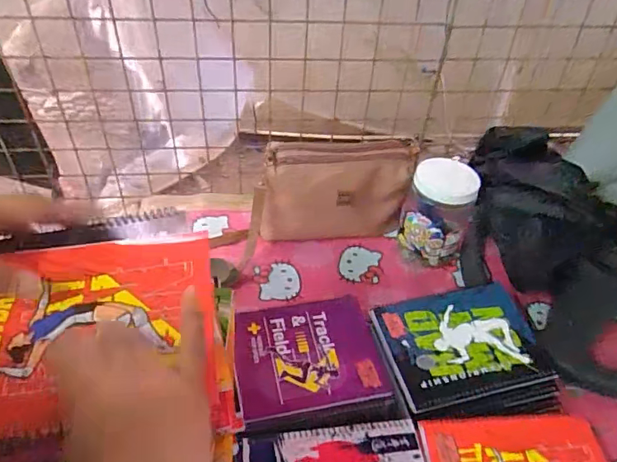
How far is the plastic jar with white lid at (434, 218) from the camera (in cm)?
79.2
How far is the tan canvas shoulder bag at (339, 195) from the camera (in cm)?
80.4
